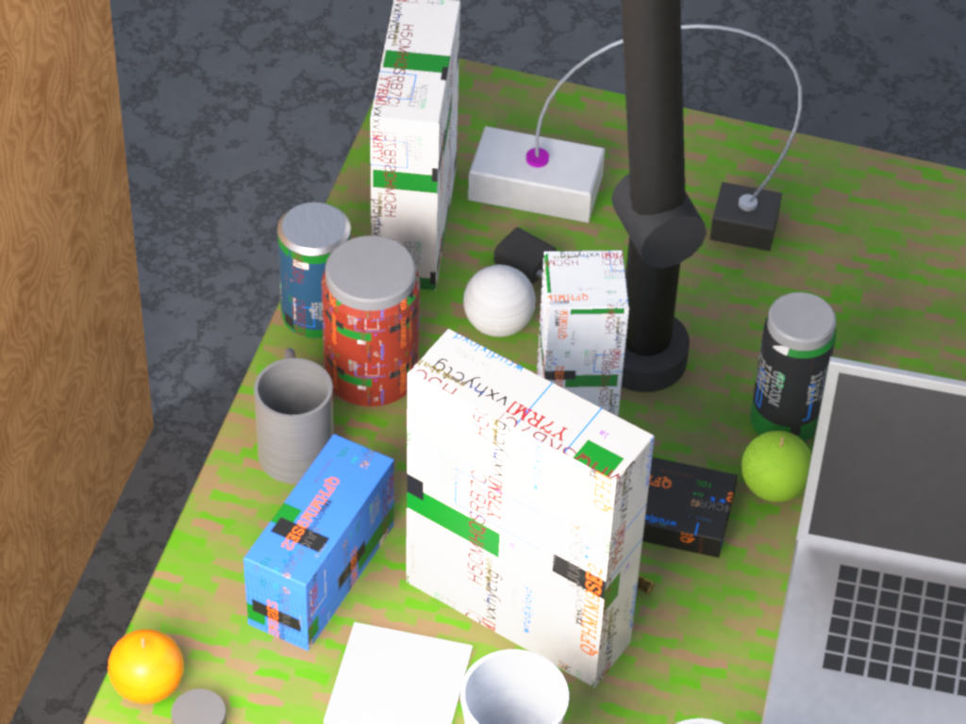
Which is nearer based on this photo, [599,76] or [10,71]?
[10,71]

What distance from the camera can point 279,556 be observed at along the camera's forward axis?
7.423 ft

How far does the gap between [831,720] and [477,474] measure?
368 millimetres

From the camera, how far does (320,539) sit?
227.5 centimetres

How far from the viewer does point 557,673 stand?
7.167ft

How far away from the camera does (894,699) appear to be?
228.5 cm

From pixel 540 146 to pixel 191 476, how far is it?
0.911m

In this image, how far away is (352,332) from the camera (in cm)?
241.3

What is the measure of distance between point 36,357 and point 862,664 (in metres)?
1.054

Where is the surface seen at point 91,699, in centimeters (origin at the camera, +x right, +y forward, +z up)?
(-45.4, 317.3, -39.1)

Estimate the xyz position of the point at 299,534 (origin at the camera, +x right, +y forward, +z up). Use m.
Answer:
(-0.153, 2.278, -0.143)

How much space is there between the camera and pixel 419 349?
2541 millimetres

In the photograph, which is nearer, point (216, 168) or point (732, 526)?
point (732, 526)

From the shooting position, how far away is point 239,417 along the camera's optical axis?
2.482 meters

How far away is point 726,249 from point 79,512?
965mm

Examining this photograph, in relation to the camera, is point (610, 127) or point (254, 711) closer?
point (254, 711)

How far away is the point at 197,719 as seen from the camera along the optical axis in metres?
2.249
